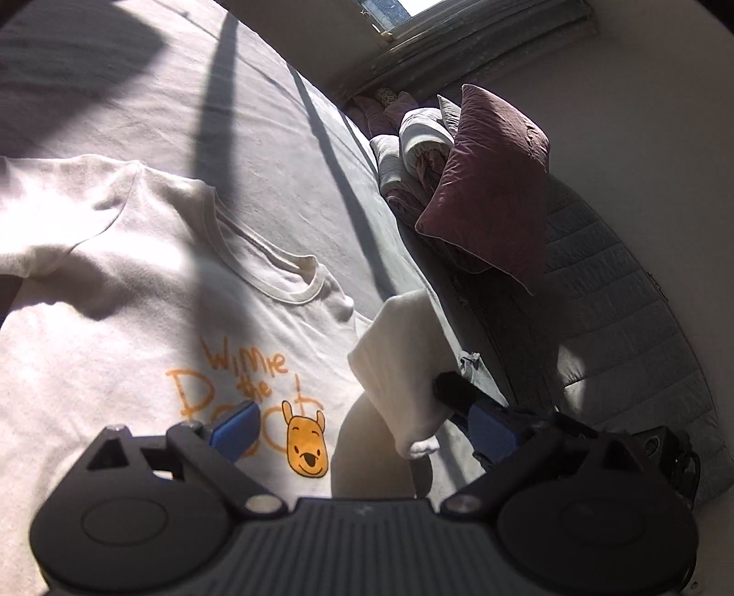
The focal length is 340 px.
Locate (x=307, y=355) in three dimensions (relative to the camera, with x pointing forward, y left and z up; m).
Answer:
(0.292, 0.049, -0.028)

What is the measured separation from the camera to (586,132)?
131.8cm

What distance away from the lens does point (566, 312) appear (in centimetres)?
96.6

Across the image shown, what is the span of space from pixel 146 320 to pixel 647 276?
1.333 meters

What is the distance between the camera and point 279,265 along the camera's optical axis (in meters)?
0.332

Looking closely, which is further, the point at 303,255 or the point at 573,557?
the point at 303,255

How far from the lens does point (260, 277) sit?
0.295 m

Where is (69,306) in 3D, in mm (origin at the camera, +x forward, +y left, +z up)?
(130, 154, 9)

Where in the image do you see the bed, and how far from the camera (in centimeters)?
[275,137], 49.8 centimeters

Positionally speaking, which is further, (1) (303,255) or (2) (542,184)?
(2) (542,184)

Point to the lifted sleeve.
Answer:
(404,366)

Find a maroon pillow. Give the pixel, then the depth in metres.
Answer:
(491,193), 0.818 metres

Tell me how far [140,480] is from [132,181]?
243 millimetres

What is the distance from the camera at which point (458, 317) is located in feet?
2.858

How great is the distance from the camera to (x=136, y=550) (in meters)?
0.039

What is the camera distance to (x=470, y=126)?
33.94 inches

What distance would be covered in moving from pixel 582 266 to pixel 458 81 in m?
1.697

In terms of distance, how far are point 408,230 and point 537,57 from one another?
224.9cm

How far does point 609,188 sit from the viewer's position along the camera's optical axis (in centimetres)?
113.2
